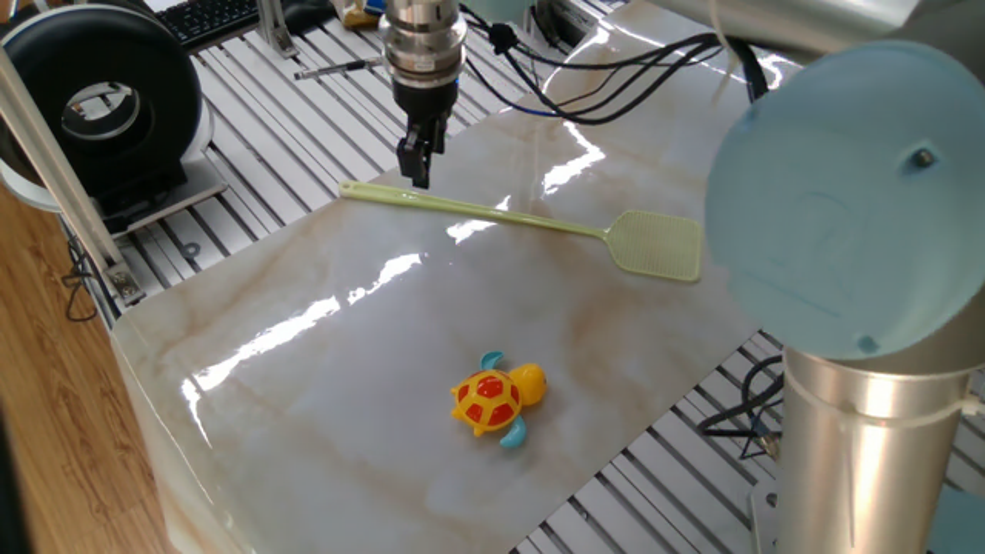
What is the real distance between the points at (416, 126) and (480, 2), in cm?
25.9
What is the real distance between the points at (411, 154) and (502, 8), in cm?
25.6
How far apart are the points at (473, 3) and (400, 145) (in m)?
0.26
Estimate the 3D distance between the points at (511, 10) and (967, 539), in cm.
53.8
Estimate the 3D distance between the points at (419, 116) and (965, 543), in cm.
62.5
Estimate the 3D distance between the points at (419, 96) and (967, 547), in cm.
62.7
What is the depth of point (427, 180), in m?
0.86
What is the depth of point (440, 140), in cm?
89.7
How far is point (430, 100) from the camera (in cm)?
76.0
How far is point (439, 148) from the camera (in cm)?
90.9
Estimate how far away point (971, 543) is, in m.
0.54
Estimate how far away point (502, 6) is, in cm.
55.9
